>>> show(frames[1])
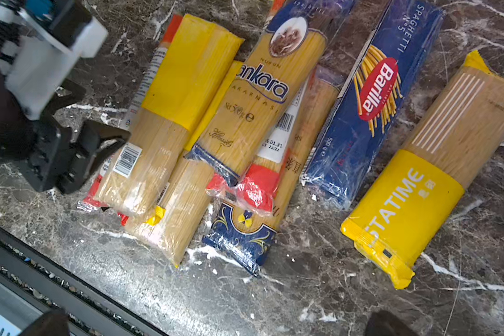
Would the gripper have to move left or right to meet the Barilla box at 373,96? right
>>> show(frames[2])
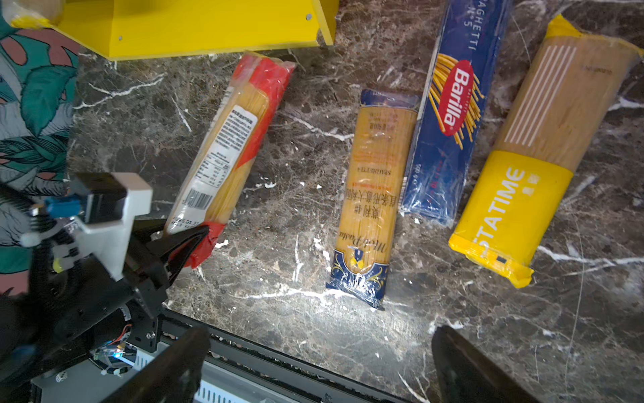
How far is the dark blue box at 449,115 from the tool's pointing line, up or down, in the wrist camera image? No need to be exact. up: 6 cm
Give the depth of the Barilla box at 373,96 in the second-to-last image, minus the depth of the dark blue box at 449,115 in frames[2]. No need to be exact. 10 cm
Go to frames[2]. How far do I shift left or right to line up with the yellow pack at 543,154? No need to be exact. right: 25 cm
